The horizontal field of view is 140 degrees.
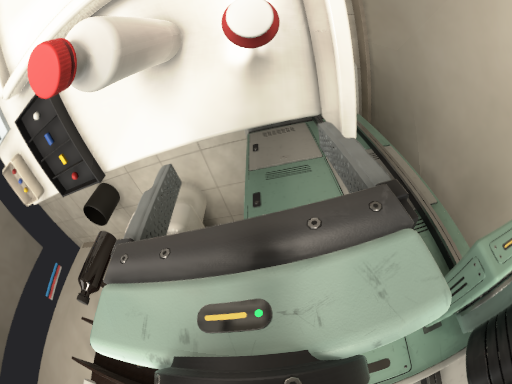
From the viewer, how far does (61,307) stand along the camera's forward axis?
1271 millimetres

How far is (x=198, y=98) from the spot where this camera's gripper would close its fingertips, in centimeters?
9.2

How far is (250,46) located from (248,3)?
35mm

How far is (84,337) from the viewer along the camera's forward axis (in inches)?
40.67

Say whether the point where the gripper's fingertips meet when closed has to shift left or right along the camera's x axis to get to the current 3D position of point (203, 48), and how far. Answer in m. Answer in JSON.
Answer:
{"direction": "left", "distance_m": 0.040}

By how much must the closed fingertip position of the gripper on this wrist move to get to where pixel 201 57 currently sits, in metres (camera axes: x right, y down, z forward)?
(-0.043, -0.097, 0.013)

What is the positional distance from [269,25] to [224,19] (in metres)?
0.036

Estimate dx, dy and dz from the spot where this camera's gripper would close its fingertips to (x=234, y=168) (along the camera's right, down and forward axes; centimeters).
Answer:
(-12.7, -12.0, 115.7)

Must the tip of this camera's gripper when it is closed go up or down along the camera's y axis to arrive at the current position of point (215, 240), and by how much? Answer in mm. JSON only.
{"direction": "down", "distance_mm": 44}

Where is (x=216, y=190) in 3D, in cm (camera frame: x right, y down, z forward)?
(-27.2, -1.0, 142.5)

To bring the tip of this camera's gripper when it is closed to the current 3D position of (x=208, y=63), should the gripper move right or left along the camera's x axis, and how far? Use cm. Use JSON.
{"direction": "left", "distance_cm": 3.6}

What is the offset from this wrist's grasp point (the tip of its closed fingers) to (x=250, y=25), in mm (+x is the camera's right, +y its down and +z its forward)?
(6, -40, -83)

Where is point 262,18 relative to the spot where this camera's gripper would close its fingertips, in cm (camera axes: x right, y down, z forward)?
(1.1, -4.3, -8.5)

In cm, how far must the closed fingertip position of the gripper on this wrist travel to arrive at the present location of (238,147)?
108.7

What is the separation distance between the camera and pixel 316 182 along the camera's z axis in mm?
588

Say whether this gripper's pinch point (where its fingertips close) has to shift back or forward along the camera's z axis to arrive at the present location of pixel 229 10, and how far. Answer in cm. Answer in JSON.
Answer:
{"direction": "back", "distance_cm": 8.8}

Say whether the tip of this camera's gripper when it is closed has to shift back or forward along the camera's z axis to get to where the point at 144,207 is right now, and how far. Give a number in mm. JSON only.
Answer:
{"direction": "back", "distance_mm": 37}

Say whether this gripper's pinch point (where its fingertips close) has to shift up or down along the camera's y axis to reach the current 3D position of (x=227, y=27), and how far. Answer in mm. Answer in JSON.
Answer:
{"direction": "up", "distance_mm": 58}

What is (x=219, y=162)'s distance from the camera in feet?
4.181

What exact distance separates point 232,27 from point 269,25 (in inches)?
0.60
